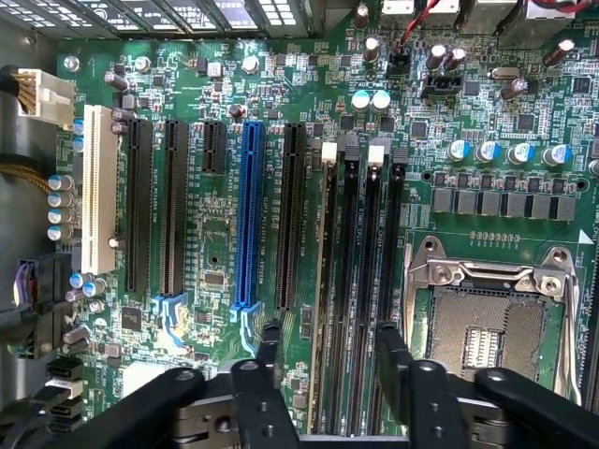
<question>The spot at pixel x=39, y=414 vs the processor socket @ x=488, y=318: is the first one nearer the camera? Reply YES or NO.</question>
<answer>NO</answer>
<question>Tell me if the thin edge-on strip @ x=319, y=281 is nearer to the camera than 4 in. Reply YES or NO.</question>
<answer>NO</answer>
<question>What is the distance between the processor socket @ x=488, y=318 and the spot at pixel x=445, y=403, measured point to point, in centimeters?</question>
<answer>10.0 cm</answer>
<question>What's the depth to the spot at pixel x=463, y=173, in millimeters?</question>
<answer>169 mm</answer>
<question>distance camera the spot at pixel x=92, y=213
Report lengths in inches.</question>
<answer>7.4 in</answer>
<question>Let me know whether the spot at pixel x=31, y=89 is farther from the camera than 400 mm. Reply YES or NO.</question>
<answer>NO</answer>
